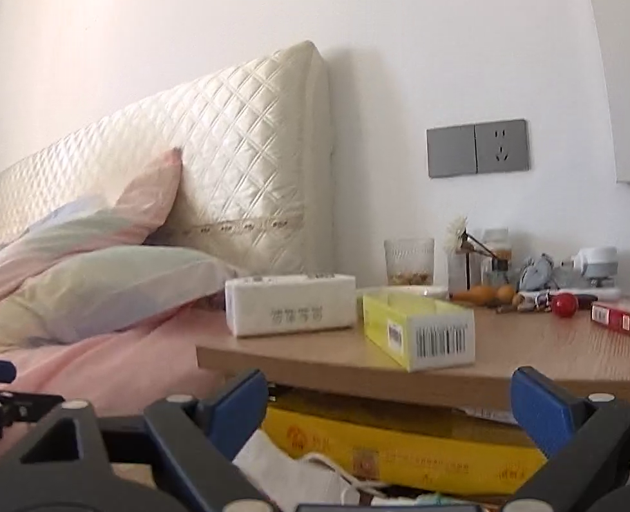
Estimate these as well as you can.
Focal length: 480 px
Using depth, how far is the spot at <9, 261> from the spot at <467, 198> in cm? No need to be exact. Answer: 72 centimetres.
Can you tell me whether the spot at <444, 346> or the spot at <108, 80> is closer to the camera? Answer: The spot at <444, 346>.
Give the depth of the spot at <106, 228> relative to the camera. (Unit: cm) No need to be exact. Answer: 76 centimetres.
